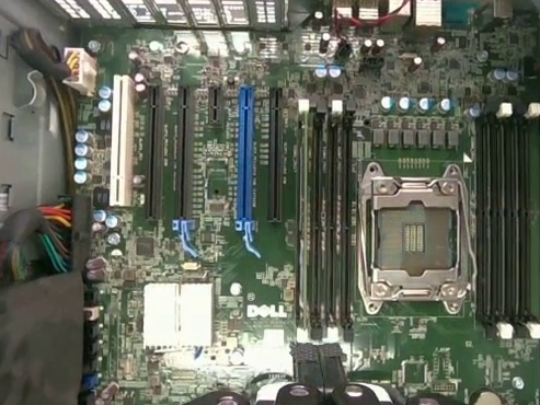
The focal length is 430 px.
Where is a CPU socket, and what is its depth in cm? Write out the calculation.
Pixel: (414, 245)
Edges: (417, 177), (417, 300)
Span in the image = 300 - 177 = 123 px
True span ≈ 8.3 cm
Distance from the camera = focal length · true span / span in the image = 430 · 8.3 / 123 = 29.0 cm
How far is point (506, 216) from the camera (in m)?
0.298
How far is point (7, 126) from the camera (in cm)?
23.2
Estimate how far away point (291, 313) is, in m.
0.292
